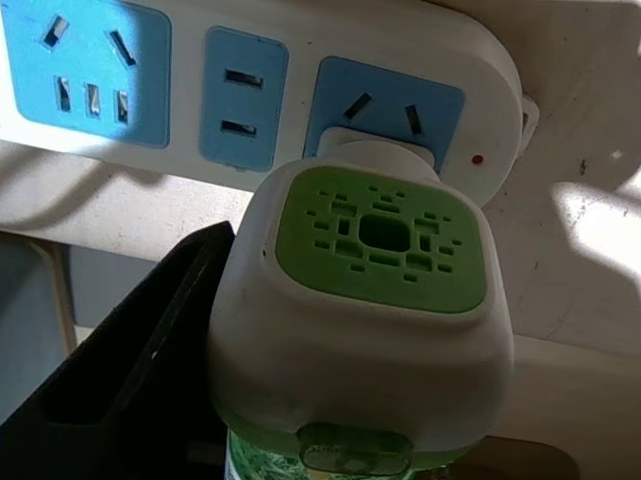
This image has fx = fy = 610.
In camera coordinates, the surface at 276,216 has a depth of 9.6 centimetres.
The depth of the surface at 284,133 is 15.2 centimetres.
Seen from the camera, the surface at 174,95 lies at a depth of 15.1 centimetres.
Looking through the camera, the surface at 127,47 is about 14.6 centimetres away.
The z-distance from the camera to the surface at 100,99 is 15.4 centimetres.
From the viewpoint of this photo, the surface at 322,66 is 14.1 centimetres away.
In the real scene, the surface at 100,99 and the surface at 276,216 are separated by 7.8 centimetres, point to point.
